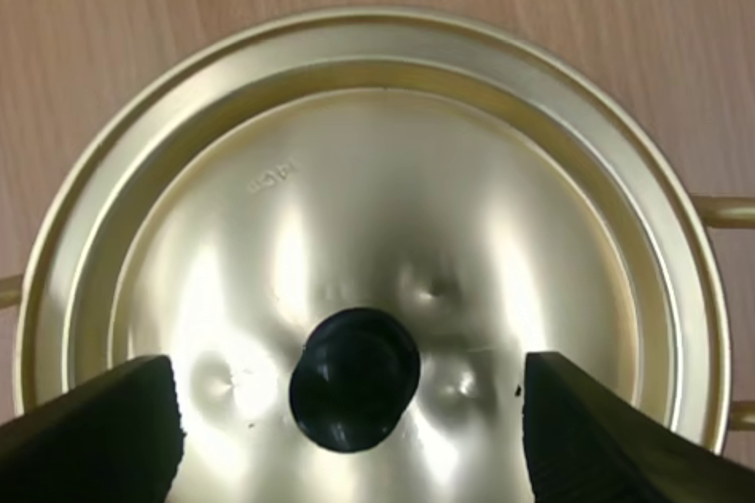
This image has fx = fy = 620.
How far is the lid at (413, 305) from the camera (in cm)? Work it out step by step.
Real size ≈ 16.6 cm
Endpoints: (24, 305), (720, 305)
Size in pixels = 720 - 24 = 696 px
Distance = focal length · real size / size in pixels = 620 · 16.6 / 696 = 14.8 cm
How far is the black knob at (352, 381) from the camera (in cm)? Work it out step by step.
Real size ≈ 3.2 cm
Endpoints: (321, 444), (386, 314)
Size in pixels = √((386 - 321)² + (444 - 314)²) = 145 px
Distance = focal length · real size / size in pixels = 620 · 3.2 / 145 = 13.7 cm
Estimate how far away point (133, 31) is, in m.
0.223
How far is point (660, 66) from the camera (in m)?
0.219
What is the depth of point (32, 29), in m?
0.224
